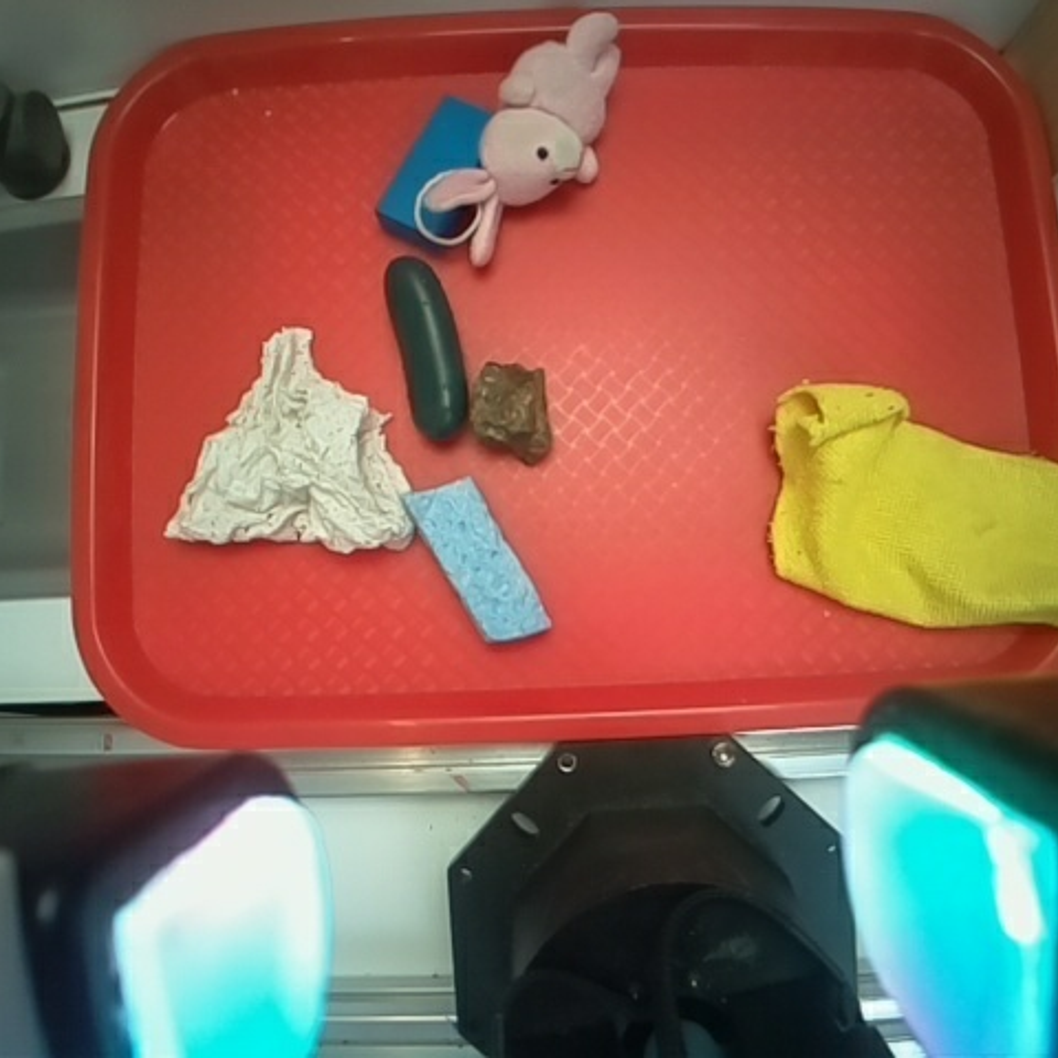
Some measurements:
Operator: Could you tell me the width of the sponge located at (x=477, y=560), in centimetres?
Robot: About 2.7 cm across.
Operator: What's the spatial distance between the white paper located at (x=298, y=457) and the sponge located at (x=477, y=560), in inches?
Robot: About 3.1 in.
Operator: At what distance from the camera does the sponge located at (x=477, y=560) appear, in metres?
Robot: I'd say 0.277 m.
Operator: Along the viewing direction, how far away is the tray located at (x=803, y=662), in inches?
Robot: 11.3 in from the camera.
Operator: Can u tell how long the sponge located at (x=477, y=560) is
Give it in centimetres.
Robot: It's about 6.7 cm long.
